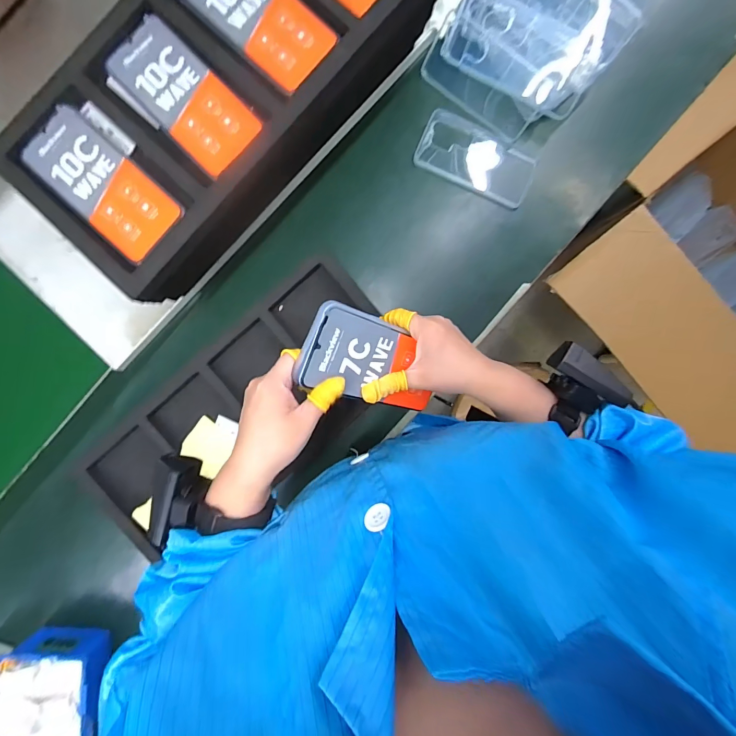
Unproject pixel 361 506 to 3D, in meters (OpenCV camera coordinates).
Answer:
(-0.004, 0.099, 0.263)

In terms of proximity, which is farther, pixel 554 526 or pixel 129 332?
pixel 129 332

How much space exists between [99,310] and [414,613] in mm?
578

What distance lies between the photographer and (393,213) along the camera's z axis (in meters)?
0.56

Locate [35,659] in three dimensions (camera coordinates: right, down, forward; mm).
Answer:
(-452, 396, 499)

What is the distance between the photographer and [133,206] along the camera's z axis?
383 millimetres

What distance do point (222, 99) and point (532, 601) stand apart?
1.635ft

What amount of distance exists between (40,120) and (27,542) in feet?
1.90

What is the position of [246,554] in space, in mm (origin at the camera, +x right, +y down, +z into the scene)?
(-85, 130, 256)

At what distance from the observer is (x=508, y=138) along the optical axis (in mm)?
530

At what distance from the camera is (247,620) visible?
0.692 ft

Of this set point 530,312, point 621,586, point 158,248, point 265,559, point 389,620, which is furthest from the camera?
point 530,312

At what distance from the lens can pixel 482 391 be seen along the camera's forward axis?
1.101 ft

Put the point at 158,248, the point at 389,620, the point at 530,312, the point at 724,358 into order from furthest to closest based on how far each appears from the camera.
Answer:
the point at 530,312 → the point at 724,358 → the point at 158,248 → the point at 389,620

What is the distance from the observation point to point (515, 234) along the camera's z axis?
55.1cm

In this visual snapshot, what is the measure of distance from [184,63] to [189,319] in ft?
1.00

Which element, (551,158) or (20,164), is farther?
(551,158)

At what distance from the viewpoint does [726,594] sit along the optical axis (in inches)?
5.89

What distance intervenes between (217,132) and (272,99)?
66 mm

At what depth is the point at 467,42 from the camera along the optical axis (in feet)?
1.68

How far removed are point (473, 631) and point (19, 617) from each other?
74.7 centimetres

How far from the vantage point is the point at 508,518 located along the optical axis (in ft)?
0.74

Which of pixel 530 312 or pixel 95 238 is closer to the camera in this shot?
pixel 95 238
